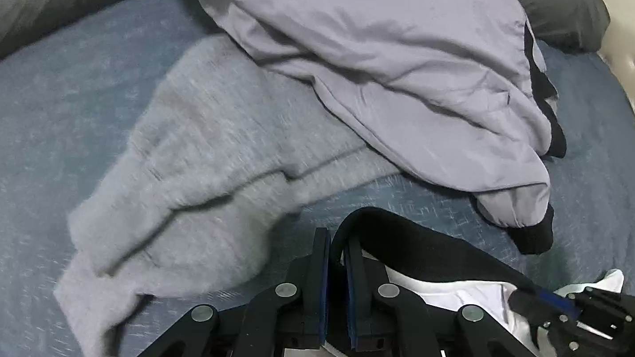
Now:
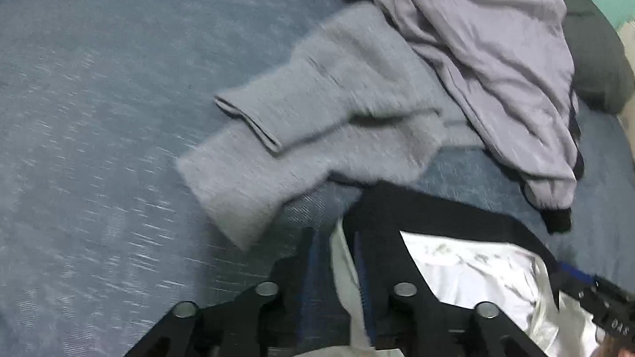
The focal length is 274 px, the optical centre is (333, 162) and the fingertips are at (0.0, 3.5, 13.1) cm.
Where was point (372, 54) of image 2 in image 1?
[195, 115]
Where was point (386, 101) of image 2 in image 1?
[195, 187]
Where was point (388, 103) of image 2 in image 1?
[196, 190]
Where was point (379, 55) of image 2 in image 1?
[199, 115]
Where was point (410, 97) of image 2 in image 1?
[221, 171]
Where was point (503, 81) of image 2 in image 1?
[412, 71]
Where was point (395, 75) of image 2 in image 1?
[212, 140]
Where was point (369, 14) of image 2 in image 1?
[198, 56]
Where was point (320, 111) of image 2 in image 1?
[139, 216]
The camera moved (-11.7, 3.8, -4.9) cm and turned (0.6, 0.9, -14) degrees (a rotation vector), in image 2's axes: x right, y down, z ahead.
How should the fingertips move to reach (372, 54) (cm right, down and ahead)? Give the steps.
Same point in image 1: (195, 115)
Lens distortion: too large to triangulate
Depth by eye ≈ 20.7 cm
Right of the camera ≈ 3.1 cm
Down from the camera ≈ -8.7 cm
Offset = (right, down, depth) - fingertips = (3.1, -8.7, 20.7) - (0.0, 3.5, 13.1) = (3.1, -12.2, 7.6) cm
Would the fingertips close on that exact spot? no
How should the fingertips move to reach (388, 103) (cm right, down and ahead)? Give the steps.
Same point in image 1: (196, 190)
Lens distortion: noticeable, but triangulation still works here
Without the rotation = (196, 190) rotated by (-0.6, -0.9, 14) degrees = (187, 158)
Parallax in x = 187 - 388 = -201 px
Pixels from centre = 187 - 333 = -146 px
Depth = (focal length * move right - pixels from centre * move ahead) / parallax = (274 * (-11.7) - (-146) * (-4.9)) / (-201) = (-3205.8 - 715.4) / (-201) = -3921.2 / (-201) = 19.5 cm
Right of the camera = (x - centre x) * depth / focal length = (388 - 333) * 19.5 / 274 = 3.9 cm
Down from the camera = (y - centre y) * depth / focal length = (103 - 162) * 19.5 / 274 = -4.2 cm
Offset = (right, down, depth) - fingertips = (3.9, -4.2, 19.5) - (0.0, 3.5, 13.1) = (3.9, -7.7, 6.4) cm
Would the fingertips close on that exact spot? no
